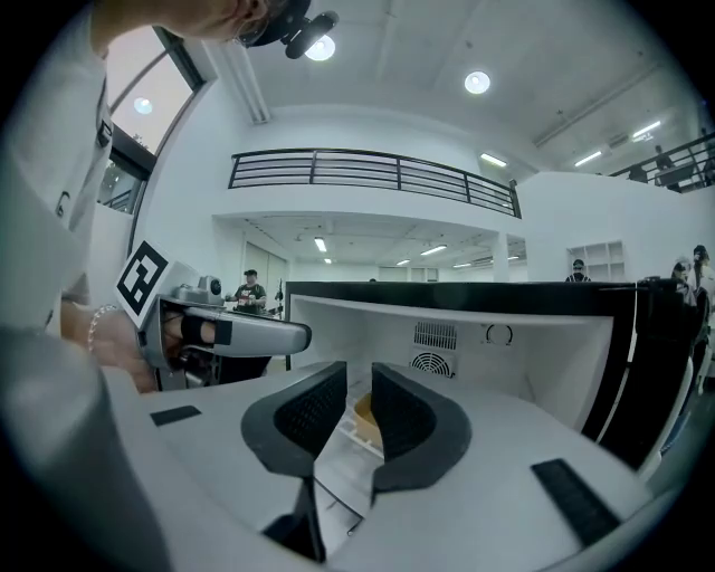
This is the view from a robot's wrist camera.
Prompt: Please give distance of the round fan vent at (425, 363) from point (351, 283). Report lengths in feet. Just the number.
Response: 0.8

Prompt: what's the real distance point (380, 201) to point (477, 245)
Report lengths in feet. Just the number.
Response: 10.6

Prompt: How far away from the viewer does the round fan vent at (425, 363) sit (feet)? Just the number.
Response: 1.0

Prompt: Tell me the distance from the camera to point (477, 299). Report lengths in feet. Just the number.
Response: 0.3

Prompt: What's the distance from my viewpoint to point (350, 139) (feet)? Just the number.
Response: 9.0

Prompt: distance from camera to point (477, 245) (feet)? Just the number.
Response: 13.1

Prompt: Which one's further back, point (380, 201) or point (351, 283)?
Response: point (380, 201)

Prompt: From this vantage point, how far off is point (339, 153) (feet)? Just the number.
Response: 8.8

